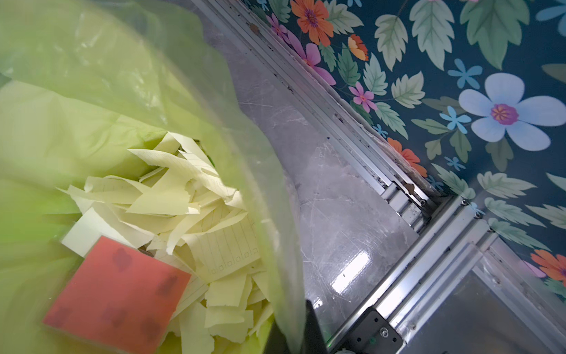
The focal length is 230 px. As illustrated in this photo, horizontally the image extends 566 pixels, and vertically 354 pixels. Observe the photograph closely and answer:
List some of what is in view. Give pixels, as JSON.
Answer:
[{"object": "red card", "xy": [115, 295]}]

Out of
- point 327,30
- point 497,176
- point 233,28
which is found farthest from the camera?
point 233,28

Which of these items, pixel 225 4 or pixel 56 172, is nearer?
pixel 56 172

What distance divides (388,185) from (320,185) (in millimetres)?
128

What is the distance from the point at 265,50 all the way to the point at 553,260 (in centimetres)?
54.7

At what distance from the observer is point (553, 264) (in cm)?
31.3

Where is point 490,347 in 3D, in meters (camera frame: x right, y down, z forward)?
(0.333, 0.256, 0.356)

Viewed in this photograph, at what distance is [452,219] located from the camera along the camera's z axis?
38.1 centimetres

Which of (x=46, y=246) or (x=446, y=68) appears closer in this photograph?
(x=46, y=246)

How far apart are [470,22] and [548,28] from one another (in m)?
0.05

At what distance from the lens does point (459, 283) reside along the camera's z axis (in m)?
0.36

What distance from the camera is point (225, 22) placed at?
437mm

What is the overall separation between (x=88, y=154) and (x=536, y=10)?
1.190 ft

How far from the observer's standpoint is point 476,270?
0.36 metres

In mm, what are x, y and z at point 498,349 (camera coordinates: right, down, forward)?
(345, 259, 355)

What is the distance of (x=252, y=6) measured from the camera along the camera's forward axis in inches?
18.12

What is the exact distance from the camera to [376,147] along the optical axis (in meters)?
0.44

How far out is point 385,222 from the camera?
38.6 cm
